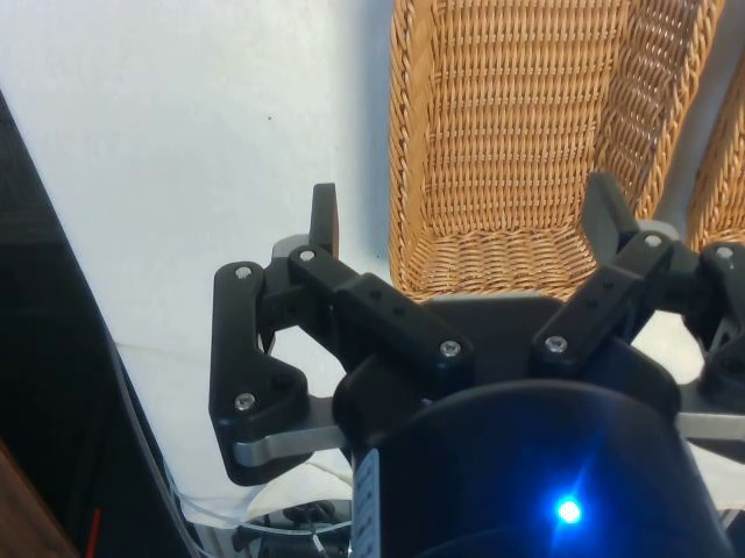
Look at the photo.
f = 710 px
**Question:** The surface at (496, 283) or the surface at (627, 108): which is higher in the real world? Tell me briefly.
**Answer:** The surface at (496, 283) is higher.

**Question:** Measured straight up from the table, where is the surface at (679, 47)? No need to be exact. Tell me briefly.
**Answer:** Its height is 5cm.

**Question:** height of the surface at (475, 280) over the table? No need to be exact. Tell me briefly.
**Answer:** It's 5cm up.

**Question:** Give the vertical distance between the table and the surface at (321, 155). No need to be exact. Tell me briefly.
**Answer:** Its height is 0cm.

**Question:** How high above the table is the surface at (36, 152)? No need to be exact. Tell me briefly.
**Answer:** It's 0cm up.

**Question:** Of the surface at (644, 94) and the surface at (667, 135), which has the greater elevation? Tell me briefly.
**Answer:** It's the surface at (667, 135).

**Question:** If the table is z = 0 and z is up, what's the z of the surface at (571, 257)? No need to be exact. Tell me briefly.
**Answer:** Its height is 3cm.

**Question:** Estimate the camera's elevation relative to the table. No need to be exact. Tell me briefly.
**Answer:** It's 47cm up.

